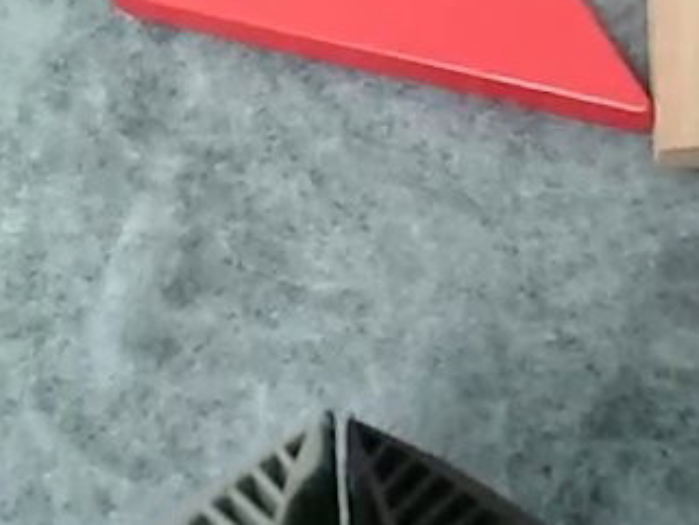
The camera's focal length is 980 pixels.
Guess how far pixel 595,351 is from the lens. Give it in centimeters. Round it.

14 centimeters.

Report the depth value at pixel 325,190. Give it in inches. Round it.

6 inches.

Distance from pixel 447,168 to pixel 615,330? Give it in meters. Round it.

0.04 meters.

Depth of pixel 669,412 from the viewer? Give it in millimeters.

139 millimeters.

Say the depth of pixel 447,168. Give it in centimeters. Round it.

15 centimeters.

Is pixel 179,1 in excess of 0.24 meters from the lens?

No.

